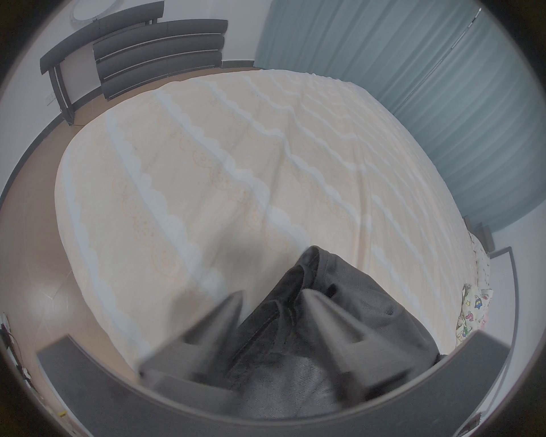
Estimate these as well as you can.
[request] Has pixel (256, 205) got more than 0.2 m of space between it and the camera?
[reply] no
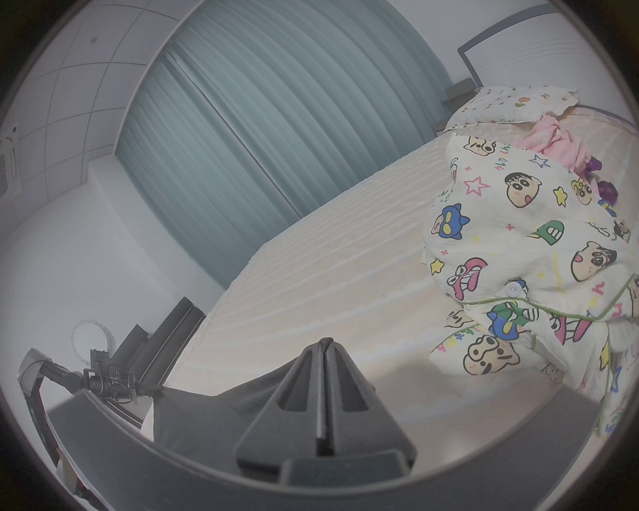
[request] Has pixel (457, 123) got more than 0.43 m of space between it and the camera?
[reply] yes
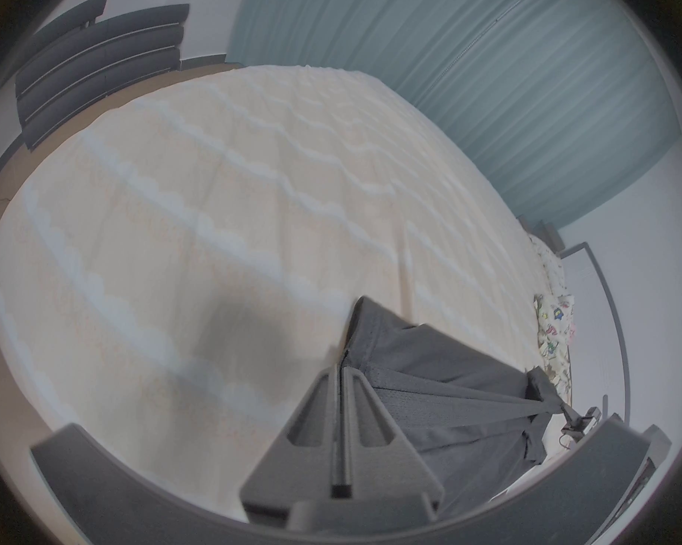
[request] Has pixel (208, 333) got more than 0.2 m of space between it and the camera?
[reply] no
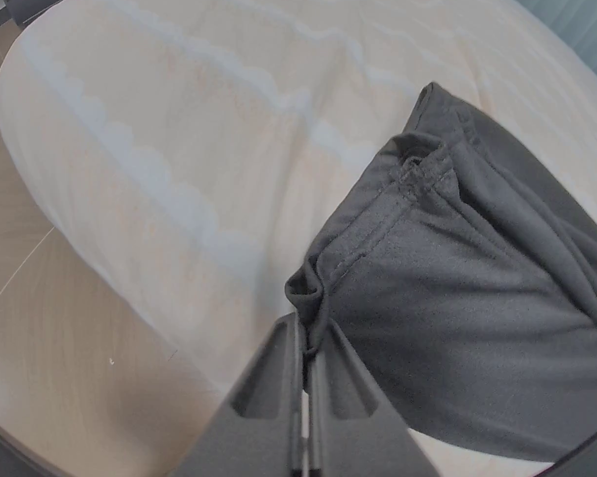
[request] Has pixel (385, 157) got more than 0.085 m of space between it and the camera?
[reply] yes
